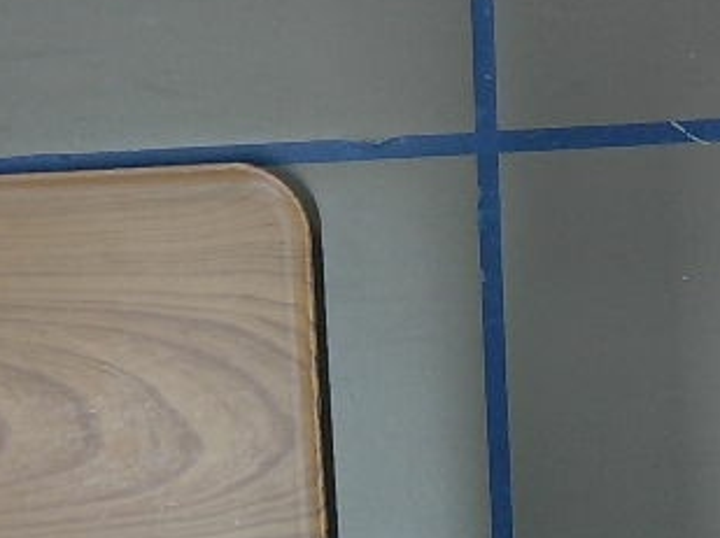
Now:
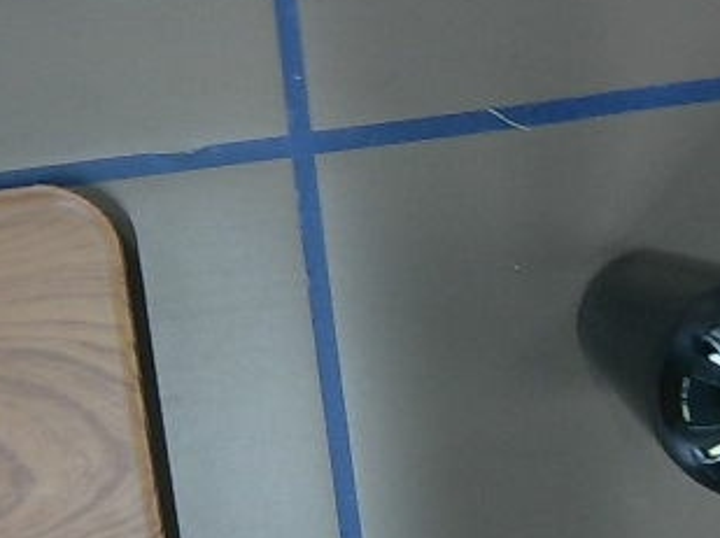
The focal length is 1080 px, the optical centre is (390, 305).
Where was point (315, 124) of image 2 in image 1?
[502, 124]
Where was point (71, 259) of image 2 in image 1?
[257, 237]
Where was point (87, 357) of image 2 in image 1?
[264, 333]
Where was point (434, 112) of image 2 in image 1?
[619, 122]
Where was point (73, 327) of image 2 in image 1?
[253, 302]
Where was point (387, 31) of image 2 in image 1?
[581, 40]
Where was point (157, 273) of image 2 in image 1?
[337, 257]
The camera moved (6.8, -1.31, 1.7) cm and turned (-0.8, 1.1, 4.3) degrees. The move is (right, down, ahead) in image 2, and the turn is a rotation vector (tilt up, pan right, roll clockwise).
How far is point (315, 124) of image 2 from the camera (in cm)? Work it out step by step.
In image 1: (502, 124)
Lens distortion: small
With the camera's turn undone = (502, 124) rotated by (0.8, -1.1, -4.3) degrees = (467, 102)
Disparity in x = 467 - 315 = 152 px
Pixels from centre = 467 - 390 = 77 px
Depth = (focal length * move right - pixels from centre * move ahead) / disparity = (1080 * 6.8 - 77 * 1.7) / 152 = (7344 - 130.9) / 152 = 7213.1 / 152 = 47.5 cm
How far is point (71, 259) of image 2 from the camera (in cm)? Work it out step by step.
In image 1: (257, 237)
Lens distortion: small
With the camera's turn undone = (257, 237) rotated by (0.8, -1.1, -4.3) degrees = (230, 233)
Disparity in x = 230 - 71 = 159 px
Pixels from centre = 230 - 390 = -160 px
Depth = (focal length * move right - pixels from centre * move ahead) / disparity = (1080 * 6.8 - (-160) * 1.7) / 159 = (7344 - (-272)) / 159 = 7616 / 159 = 47.9 cm
